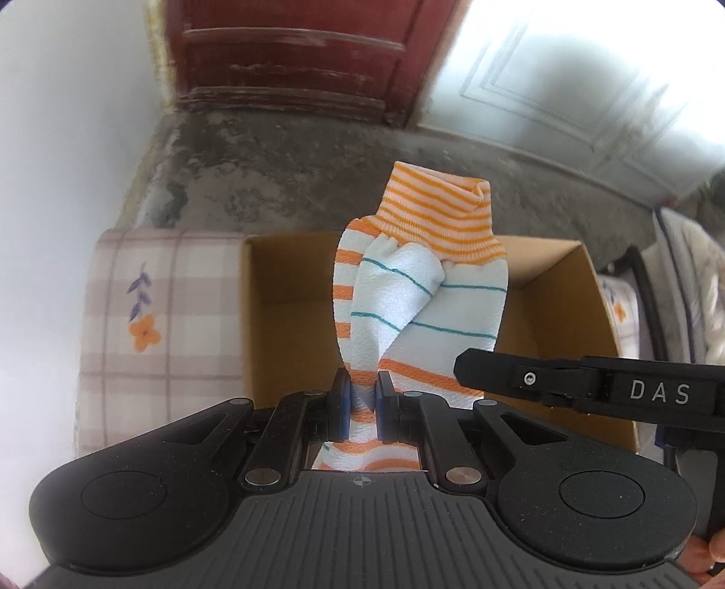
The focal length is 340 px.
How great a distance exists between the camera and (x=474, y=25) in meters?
0.675

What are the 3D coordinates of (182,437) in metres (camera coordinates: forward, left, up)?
(0.071, 0.046, -0.035)

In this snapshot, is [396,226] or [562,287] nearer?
[396,226]

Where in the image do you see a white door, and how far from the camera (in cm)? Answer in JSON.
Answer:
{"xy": [567, 77], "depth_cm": 78.7}

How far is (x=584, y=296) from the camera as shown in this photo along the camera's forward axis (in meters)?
0.296

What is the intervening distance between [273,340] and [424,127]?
1.040 meters

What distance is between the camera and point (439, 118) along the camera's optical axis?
1019 millimetres

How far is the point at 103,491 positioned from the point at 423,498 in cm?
6.3

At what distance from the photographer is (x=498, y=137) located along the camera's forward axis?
108.8cm

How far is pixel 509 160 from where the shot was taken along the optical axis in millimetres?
1148

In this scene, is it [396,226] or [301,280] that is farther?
[301,280]

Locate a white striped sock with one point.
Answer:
(408, 290)

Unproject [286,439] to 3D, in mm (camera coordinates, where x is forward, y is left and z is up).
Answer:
(74, 18, -33)

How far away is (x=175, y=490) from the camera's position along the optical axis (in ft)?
0.163

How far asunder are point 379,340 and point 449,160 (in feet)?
3.515

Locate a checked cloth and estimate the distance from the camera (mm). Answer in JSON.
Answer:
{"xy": [159, 308], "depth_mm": 273}

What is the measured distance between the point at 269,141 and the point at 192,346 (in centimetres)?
83.2

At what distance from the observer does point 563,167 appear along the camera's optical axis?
3.922ft

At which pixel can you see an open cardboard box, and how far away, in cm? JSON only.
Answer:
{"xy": [290, 290], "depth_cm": 28.1}

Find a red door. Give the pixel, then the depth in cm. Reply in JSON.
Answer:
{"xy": [290, 55], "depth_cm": 77.0}

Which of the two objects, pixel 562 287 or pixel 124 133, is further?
pixel 124 133

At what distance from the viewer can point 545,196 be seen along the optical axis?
1.128 meters
